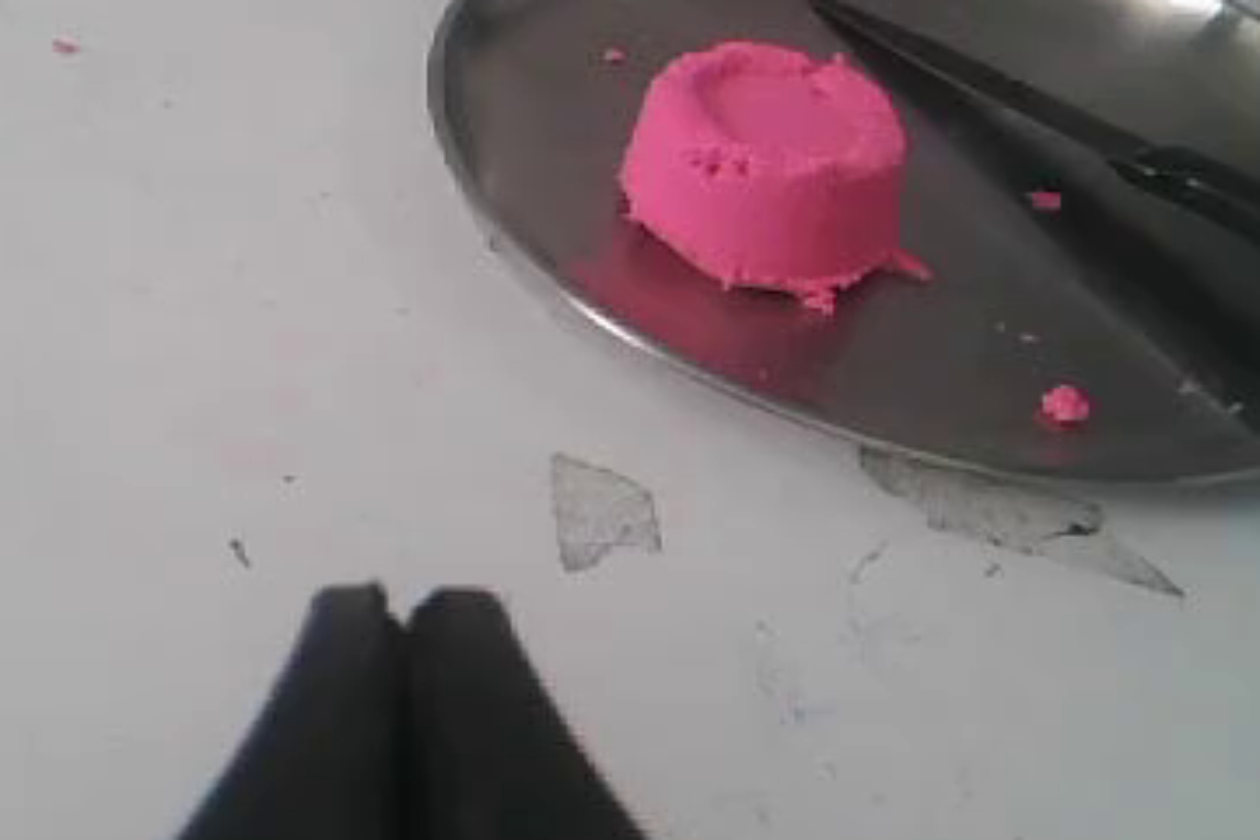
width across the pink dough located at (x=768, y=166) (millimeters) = 64
